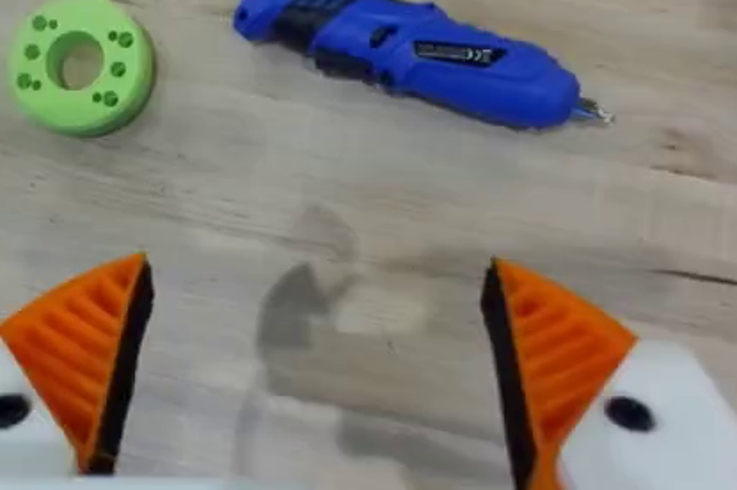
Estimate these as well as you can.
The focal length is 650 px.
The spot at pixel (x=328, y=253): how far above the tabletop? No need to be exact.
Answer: Approximately 0 inches
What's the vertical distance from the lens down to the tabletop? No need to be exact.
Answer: Approximately 16 inches
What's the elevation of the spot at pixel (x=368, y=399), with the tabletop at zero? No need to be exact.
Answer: Approximately 0 inches
